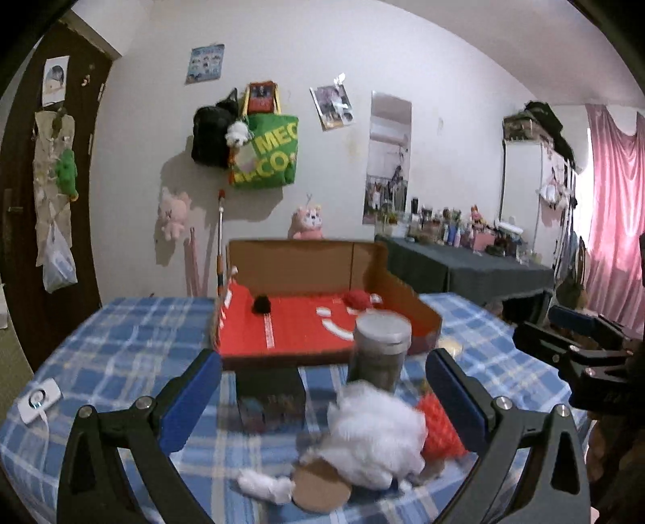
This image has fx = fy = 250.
I need the depth offset of the black pom-pom at pixel column 261, row 303 relative to the round cardboard disc at pixel column 320, row 488, please. In cm, please.
32.2
I need the depth offset of the red pom-pom at pixel column 358, row 299 relative to the dark small box at pixel column 270, row 396, please. In cm, please.
32.6
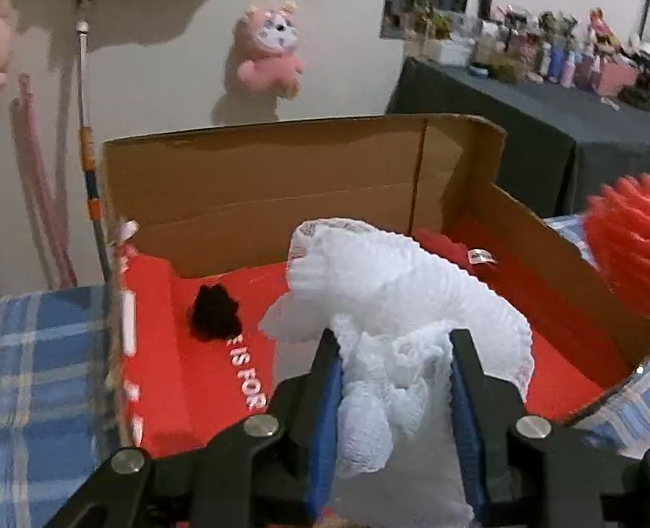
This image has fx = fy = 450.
I need the depth offset of the dark-clothed table at pixel column 577, row 136 relative to the spot at pixel column 203, row 239, please. In cm, please.
37.7
